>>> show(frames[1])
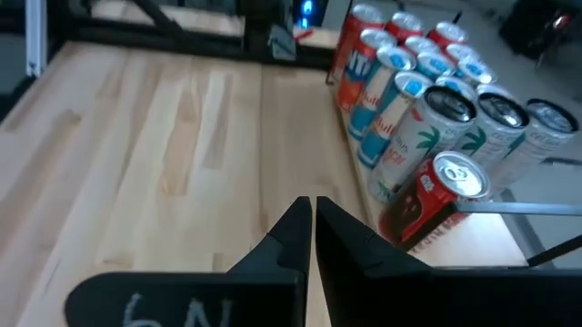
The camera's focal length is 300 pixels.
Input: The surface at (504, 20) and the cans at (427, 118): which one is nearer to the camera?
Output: the cans at (427, 118)
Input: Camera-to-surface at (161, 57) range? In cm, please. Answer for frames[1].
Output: 59 cm
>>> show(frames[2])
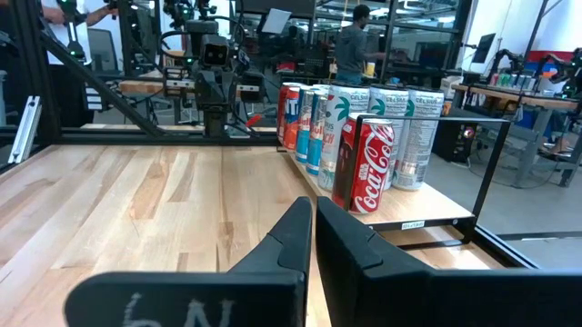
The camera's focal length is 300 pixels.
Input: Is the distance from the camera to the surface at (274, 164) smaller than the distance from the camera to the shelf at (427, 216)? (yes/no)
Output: no
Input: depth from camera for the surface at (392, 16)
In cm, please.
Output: 380 cm
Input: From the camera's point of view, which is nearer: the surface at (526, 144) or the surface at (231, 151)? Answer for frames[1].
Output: the surface at (526, 144)
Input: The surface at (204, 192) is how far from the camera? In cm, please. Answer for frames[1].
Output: 41 cm
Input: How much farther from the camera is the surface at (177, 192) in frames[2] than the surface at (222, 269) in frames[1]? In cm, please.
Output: 15 cm
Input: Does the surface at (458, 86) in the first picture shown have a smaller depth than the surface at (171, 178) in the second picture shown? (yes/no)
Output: yes
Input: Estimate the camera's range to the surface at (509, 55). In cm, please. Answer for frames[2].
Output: 330 cm
